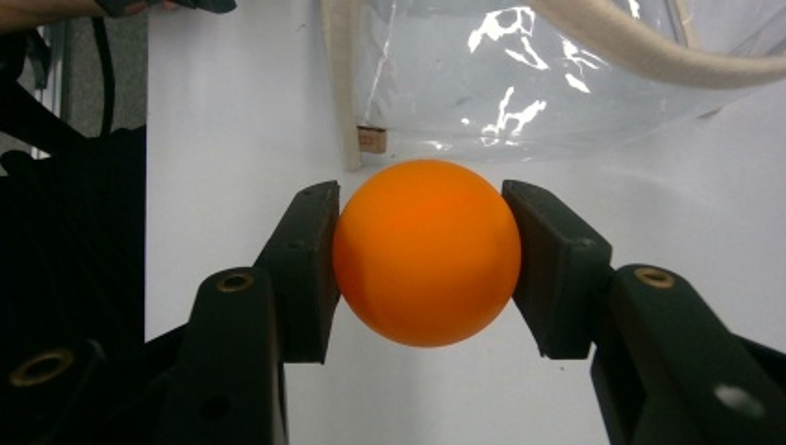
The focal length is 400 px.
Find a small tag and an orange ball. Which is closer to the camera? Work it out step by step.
Small tag: at (371, 136), depth ≈ 24.3 cm
Orange ball: at (427, 245), depth ≈ 8.6 cm
Comparison: 8.6 < 24.3
Closer to the camera: orange ball
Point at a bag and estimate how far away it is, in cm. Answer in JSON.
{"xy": [497, 78], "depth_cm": 28.9}
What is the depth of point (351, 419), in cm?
27.0
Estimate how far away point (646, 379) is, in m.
0.06
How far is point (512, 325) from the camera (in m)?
0.27
